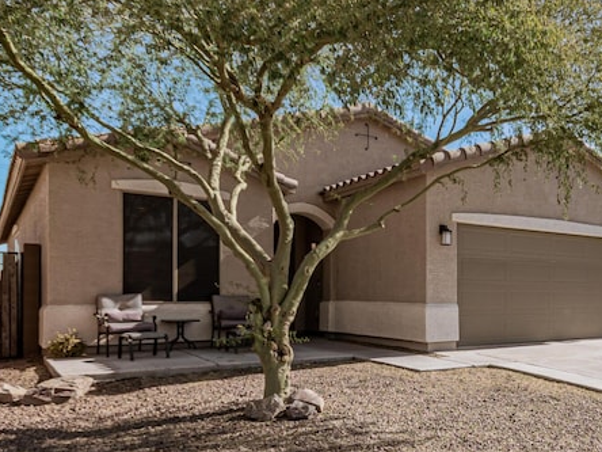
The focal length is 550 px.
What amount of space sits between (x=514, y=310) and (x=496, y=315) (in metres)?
0.54

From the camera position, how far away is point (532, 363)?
9058mm

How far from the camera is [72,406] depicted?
6.81m

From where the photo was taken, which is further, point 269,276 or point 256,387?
point 256,387

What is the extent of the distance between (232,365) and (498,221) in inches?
248

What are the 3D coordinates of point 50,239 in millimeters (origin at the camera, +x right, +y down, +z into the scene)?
(-4411, 252, 10191)

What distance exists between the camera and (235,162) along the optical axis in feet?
27.0

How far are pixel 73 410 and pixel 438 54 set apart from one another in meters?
5.66

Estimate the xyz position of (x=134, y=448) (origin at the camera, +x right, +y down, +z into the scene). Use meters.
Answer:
(-1.48, 2.00, 5.02)

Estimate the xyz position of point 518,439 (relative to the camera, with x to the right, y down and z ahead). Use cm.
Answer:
(206, 202, 499)

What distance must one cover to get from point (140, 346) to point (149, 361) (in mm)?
1343

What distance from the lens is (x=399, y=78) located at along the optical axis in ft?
18.0

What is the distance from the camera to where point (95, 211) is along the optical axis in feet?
34.5

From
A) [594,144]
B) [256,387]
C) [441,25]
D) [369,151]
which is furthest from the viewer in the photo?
[369,151]

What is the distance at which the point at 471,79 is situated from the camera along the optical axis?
5.25m

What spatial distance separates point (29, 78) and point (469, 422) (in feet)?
18.4

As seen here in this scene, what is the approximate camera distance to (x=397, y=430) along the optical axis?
211 inches

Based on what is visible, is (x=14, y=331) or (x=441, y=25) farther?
(x=14, y=331)

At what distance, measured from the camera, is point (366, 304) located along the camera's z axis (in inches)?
477

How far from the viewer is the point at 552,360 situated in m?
9.33

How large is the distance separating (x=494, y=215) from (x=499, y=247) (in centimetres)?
77

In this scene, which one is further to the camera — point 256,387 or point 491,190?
point 491,190

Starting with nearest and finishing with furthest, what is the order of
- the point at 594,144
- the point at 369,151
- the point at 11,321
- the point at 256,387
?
the point at 594,144 → the point at 256,387 → the point at 11,321 → the point at 369,151
